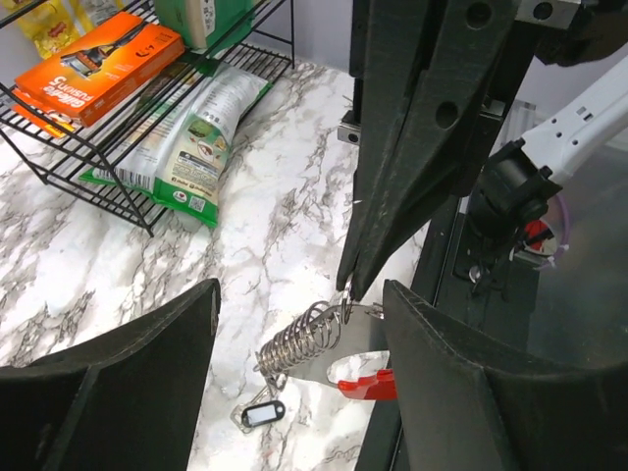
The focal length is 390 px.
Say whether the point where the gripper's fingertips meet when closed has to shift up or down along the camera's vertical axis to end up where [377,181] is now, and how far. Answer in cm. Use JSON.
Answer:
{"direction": "up", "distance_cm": 4.2}

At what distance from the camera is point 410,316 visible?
106 millimetres

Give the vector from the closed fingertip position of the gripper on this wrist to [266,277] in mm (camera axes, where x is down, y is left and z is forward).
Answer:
(30, 60, 363)

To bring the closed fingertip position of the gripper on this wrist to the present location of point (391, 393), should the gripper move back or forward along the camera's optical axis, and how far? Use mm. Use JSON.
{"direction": "forward", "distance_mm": 100}

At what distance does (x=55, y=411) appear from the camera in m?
0.056

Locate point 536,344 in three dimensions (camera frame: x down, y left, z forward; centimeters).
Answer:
(13.3, -27.9, 48.4)

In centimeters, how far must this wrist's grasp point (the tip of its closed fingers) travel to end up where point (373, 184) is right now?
5.1

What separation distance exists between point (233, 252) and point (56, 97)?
0.890 feet

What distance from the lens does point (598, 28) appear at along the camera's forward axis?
0.710 ft

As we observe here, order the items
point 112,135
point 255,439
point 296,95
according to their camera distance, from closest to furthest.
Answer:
point 255,439 → point 112,135 → point 296,95

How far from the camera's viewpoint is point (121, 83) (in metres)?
0.450

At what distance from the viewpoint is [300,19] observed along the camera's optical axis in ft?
2.429

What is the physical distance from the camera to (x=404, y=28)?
0.445 ft

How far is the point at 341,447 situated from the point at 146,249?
13.88 inches

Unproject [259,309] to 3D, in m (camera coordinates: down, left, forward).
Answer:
(0.088, 0.073, 0.490)

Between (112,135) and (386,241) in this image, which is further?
(112,135)

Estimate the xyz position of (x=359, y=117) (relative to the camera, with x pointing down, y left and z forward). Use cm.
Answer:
(-6.6, -2.3, 20.6)

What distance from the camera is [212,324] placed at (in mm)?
137

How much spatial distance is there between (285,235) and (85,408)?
0.486 metres

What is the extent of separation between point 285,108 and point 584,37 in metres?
0.518

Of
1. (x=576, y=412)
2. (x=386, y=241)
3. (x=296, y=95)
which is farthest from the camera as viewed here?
(x=296, y=95)

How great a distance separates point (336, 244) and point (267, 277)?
107 mm

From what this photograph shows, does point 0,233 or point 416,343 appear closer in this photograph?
point 416,343

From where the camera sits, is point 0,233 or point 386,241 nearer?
point 386,241

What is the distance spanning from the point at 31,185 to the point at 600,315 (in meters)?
0.826

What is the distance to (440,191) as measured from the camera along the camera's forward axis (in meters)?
0.192

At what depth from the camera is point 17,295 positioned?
48.0 centimetres
